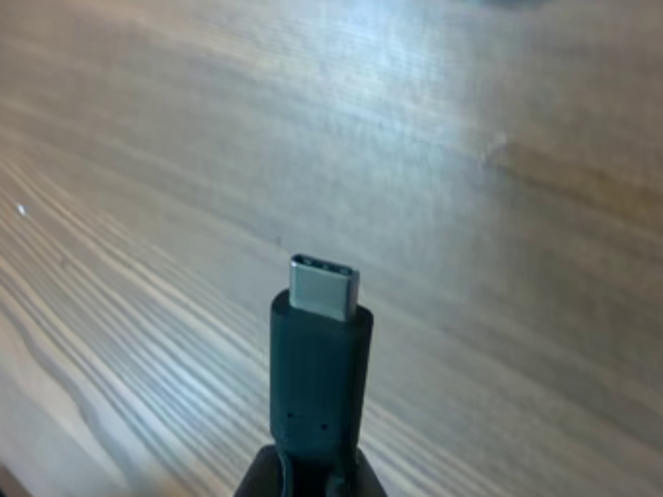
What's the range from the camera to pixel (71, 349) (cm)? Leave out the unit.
43.2
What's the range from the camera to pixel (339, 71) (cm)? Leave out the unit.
32.7
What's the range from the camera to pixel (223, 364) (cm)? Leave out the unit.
35.8
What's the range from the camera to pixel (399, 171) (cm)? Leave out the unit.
30.6
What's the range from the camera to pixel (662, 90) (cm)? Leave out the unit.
24.8
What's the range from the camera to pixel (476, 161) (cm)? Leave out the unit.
28.6
